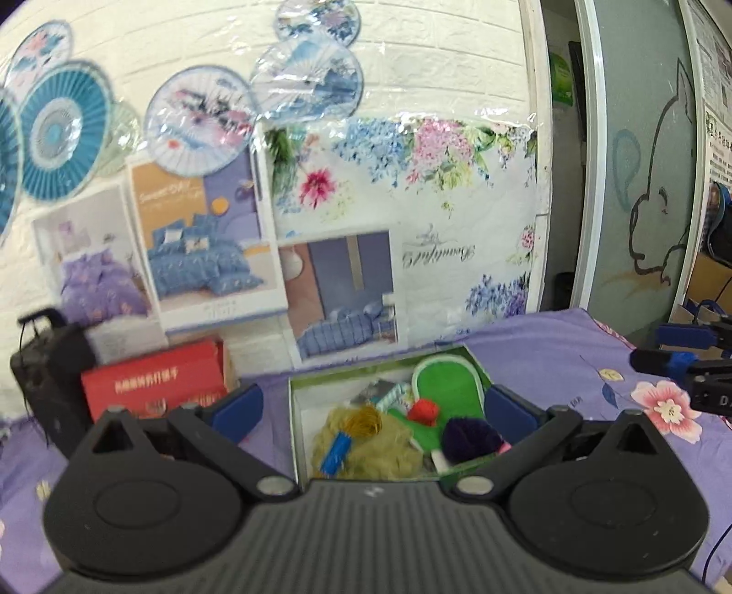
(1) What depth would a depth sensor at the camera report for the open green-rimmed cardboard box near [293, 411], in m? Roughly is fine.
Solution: 0.45 metres
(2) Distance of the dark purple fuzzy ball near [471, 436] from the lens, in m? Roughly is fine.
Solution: 0.37 metres
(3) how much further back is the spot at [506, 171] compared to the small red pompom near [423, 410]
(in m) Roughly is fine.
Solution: 0.10 metres
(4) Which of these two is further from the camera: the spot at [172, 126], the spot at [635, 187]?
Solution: the spot at [635, 187]
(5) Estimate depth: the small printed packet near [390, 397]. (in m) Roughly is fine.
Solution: 0.47 metres
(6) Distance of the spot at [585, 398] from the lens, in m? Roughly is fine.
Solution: 0.48 metres
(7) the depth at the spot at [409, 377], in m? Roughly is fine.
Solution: 0.53 metres
